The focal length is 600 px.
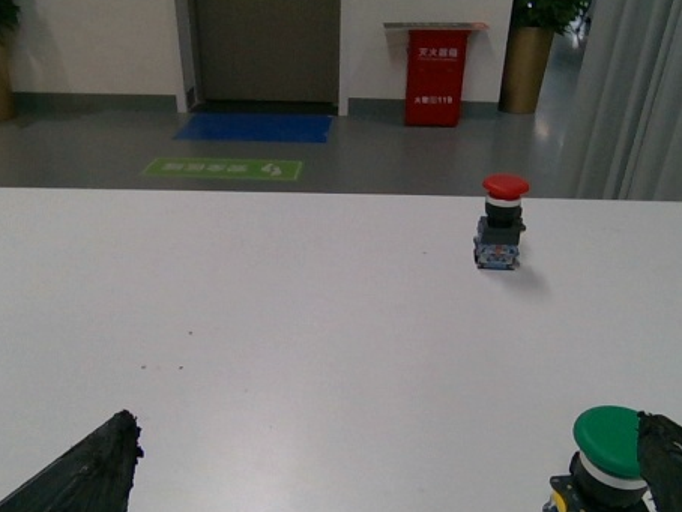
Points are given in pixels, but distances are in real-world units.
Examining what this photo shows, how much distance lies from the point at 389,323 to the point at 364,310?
26 millimetres

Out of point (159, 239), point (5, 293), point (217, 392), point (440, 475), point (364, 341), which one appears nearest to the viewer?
point (440, 475)

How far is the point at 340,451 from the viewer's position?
32.7 centimetres

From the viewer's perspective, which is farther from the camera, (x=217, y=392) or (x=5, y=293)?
(x=5, y=293)

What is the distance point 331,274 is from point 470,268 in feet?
0.398

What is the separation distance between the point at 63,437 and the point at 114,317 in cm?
12.8

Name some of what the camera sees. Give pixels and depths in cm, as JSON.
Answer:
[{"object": "red-capped button", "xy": [500, 224], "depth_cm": 50.2}, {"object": "green-capped button", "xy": [604, 490], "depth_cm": 23.3}]

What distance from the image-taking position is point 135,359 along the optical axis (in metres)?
0.397

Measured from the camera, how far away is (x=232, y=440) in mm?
332

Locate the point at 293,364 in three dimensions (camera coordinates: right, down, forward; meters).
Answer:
(-0.032, 0.073, 0.397)

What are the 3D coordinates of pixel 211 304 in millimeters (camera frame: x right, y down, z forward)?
(-101, 38, 464)

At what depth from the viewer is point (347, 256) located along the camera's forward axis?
537 millimetres

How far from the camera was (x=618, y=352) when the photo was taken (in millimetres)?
417

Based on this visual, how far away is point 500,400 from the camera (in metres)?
0.369

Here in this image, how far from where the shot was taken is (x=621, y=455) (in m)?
0.227

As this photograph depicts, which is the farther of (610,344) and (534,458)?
(610,344)

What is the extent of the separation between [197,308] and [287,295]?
71 millimetres

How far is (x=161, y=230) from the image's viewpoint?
582mm
